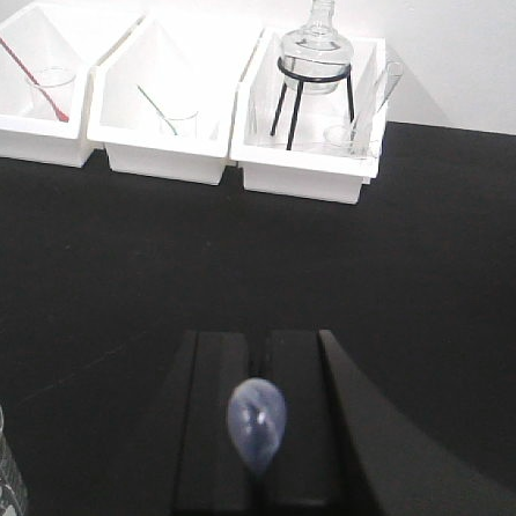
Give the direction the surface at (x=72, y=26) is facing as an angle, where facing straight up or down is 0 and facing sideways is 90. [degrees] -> 83°
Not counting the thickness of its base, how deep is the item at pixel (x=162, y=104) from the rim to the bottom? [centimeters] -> 9.9 centimeters
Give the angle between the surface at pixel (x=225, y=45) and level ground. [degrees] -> 85°
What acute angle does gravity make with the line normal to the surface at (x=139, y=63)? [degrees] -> 84°
